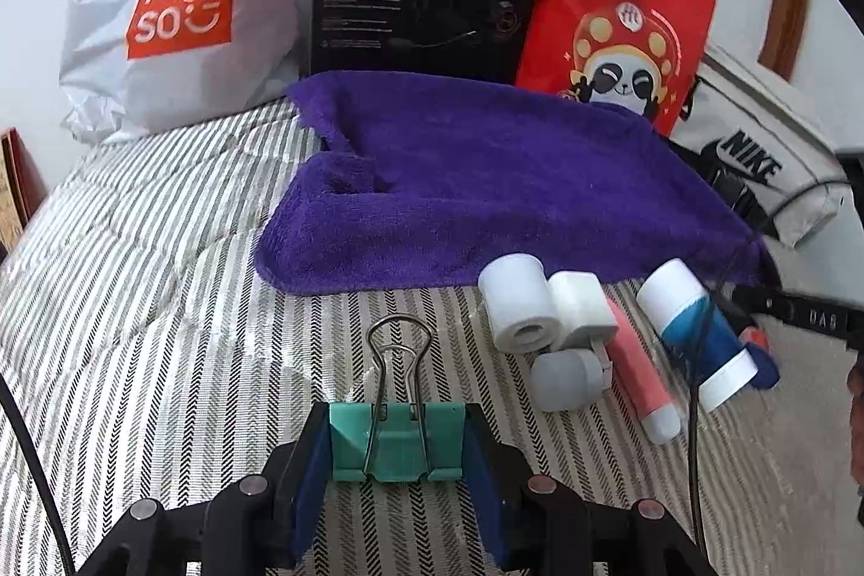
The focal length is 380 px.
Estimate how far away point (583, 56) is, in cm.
27.8
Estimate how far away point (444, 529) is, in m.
0.105
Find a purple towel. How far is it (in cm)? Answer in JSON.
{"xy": [437, 178], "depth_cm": 21.9}
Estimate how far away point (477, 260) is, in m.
0.162
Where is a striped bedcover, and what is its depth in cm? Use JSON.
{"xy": [158, 368], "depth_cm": 12.9}
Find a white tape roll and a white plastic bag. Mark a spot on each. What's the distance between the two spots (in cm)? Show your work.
White tape roll: pixel (516, 291), depth: about 14.0 cm
White plastic bag: pixel (137, 50), depth: about 17.8 cm
Offset across the image: about 30.7 cm
Depth offset = 17.8 - 14.0 = 3.8 cm
Straight-line distance = sqrt(offset across the image^2 + depth offset^2) = sqrt(30.7^2 + 3.8^2) = 30.9 cm
